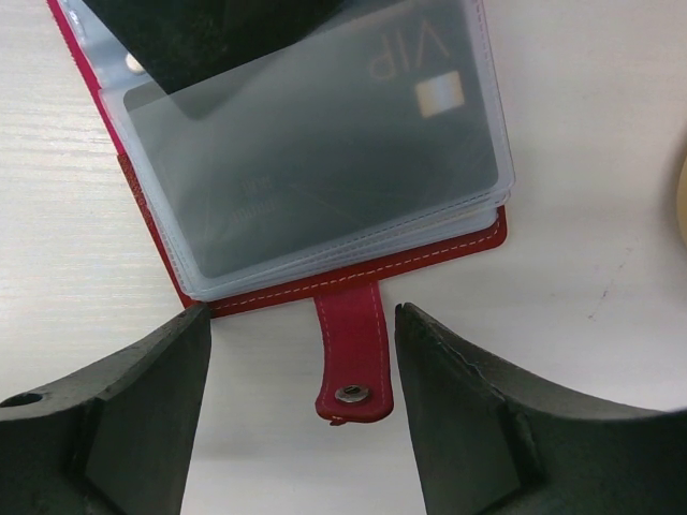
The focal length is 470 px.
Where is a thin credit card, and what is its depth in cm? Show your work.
Location: (340, 147)
Endpoints: (162, 187), (480, 86)
Size in pixels = √((480 − 162)² + (187 − 86)²) = 334 px
True size ≈ 8.5 cm
Distance = focal length × true size ÷ size in pixels = 470 × 8.5 ÷ 334 = 12.0 cm
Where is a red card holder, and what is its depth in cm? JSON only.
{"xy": [356, 394], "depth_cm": 12.5}
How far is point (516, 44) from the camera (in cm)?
12.2
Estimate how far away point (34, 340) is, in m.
0.156
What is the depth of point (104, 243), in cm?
14.3
